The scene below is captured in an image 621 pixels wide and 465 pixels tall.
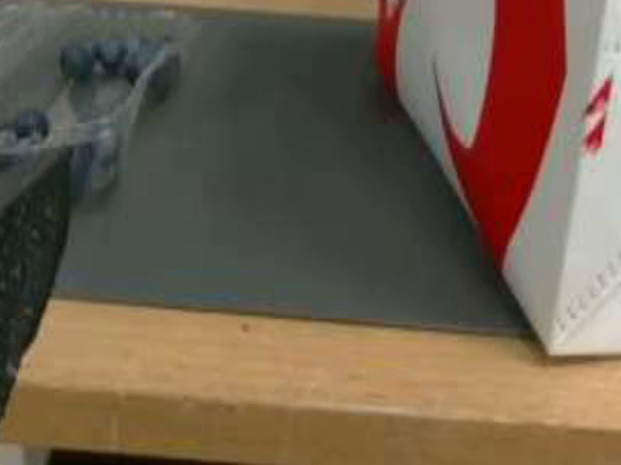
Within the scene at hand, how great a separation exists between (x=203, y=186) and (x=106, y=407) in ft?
0.46

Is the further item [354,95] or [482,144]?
[354,95]

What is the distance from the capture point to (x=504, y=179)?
312mm

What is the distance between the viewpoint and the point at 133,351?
0.29m

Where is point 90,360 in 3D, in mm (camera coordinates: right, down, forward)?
(-83, 36, 284)

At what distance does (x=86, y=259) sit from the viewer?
33.6cm

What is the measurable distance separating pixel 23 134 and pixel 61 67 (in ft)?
0.35

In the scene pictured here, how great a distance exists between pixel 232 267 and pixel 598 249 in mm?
155

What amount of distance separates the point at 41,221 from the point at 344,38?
0.52 m

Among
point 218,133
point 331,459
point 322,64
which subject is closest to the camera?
point 331,459

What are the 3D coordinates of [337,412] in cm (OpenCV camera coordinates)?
(0.9, 4.8, 27.1)

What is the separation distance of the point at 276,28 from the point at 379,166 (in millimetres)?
235

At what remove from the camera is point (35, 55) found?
0.52 m

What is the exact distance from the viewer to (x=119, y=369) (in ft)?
0.92

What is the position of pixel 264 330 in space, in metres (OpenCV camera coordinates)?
(-0.019, 0.029, 0.304)

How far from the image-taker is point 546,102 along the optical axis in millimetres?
279

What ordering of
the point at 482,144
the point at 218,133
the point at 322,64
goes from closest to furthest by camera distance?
1. the point at 482,144
2. the point at 218,133
3. the point at 322,64

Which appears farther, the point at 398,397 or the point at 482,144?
the point at 482,144

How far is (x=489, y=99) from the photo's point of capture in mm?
321

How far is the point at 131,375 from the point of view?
0.28 m

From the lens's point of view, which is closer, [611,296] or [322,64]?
[611,296]

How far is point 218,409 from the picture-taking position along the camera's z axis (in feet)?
0.89

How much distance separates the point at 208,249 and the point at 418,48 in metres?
0.14
